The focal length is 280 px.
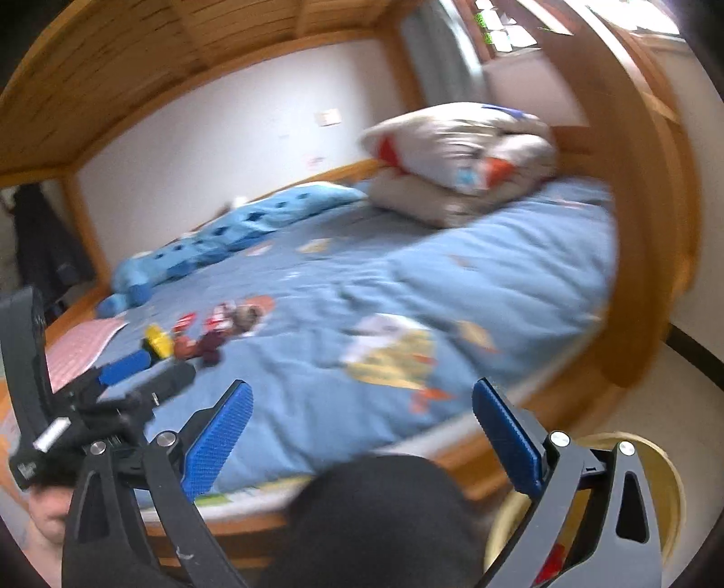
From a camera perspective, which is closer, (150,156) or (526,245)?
(526,245)

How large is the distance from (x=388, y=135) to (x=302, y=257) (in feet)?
1.449

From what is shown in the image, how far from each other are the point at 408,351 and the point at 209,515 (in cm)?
31.3

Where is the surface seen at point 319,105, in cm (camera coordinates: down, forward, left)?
(-106.1, 120.0, 22.5)

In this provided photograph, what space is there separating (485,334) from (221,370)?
1.203 ft

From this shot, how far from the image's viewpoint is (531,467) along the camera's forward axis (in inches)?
2.28

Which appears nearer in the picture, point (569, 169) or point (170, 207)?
point (569, 169)

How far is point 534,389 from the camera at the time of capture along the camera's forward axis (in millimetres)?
261

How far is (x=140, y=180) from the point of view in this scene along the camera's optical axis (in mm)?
1047

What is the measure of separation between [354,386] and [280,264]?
590mm

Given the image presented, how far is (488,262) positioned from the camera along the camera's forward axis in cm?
40.3

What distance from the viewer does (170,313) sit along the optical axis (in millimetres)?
766

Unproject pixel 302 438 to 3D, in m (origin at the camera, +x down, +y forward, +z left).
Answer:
(0.138, 0.258, 0.060)

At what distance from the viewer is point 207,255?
115.1 centimetres

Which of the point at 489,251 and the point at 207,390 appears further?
the point at 489,251

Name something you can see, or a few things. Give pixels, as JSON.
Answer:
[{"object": "yellow bin", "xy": [657, 493]}]

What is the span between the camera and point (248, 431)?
0.275m

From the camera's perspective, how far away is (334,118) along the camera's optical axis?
1.252 metres
